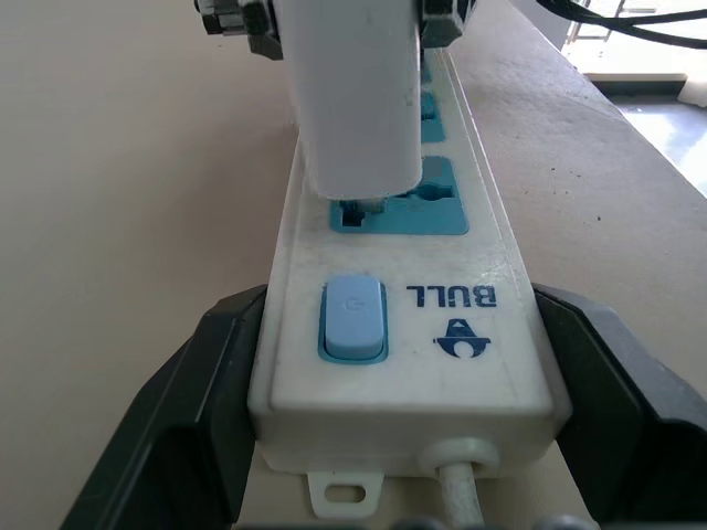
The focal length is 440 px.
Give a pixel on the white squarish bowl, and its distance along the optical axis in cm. Not in view
how far away is the spot at pixel (554,303) from the spot at pixel (324,477) 5.8 centimeters
Give a pixel on a blue switch, and its distance along the optical axis in cm. (354,320), 8.3 centimeters
Where in the image do you see the charger, and how far from the camera (in cm)? (354,99), 7.7 centimeters
